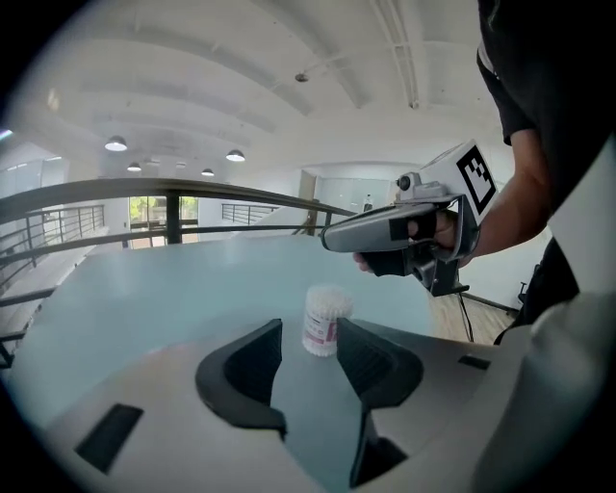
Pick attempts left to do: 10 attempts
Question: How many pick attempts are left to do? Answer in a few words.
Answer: 10 attempts

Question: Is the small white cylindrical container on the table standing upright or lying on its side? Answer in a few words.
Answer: Standing upright

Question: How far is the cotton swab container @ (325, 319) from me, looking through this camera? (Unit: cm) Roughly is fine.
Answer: Depth: 15 cm.

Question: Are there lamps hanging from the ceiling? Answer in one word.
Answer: Yes

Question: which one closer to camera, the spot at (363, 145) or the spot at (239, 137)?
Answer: That would be the spot at (363, 145).

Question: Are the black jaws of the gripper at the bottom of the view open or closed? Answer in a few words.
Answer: Open

